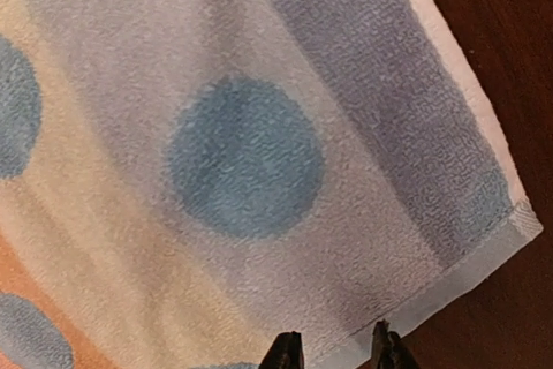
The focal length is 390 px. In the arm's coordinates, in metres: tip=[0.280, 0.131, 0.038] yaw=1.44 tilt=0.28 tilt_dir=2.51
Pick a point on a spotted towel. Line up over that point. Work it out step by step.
Spotted towel: pixel (230, 136)
Spot straight below the gripper: (326, 293)
Gap right in the picture ≈ -0.026 m
Gap up in the picture ≈ 0.053 m
Picture right, in the arm's axes = (cos(yaw), sin(yaw)) = (cos(1.44), sin(1.44)) = (0.130, 0.991)
Picture up, in the arm's axes = (-sin(yaw), cos(yaw)) = (-0.991, 0.130)
Move = gap right × picture right + gap up × picture up = -0.026 × (0.130, 0.991) + 0.053 × (-0.991, 0.130) = (-0.056, -0.019) m
Goal = tip + move = (0.280, 0.131) + (-0.056, -0.019) = (0.224, 0.112) m
Length of the move = √((-0.056)² + (-0.019)²) = 0.059 m
Lined up before the move (within 0.02 m)? 0.059 ≥ 0.02, so no
